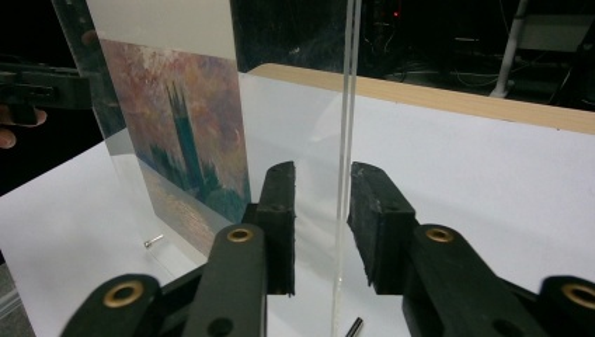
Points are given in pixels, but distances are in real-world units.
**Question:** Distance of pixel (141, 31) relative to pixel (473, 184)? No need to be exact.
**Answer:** 33 centimetres.

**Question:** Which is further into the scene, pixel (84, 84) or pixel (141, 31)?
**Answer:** Pixel (84, 84).

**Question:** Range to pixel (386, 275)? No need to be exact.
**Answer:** 8 centimetres.

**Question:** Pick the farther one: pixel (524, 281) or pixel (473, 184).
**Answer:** Pixel (473, 184).

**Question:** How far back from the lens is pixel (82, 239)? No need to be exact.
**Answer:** 36 centimetres.

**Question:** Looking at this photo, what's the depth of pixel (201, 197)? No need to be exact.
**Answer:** 18 centimetres.

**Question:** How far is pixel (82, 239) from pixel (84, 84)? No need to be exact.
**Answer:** 23 centimetres.

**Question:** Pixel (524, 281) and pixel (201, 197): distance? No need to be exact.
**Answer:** 25 centimetres.

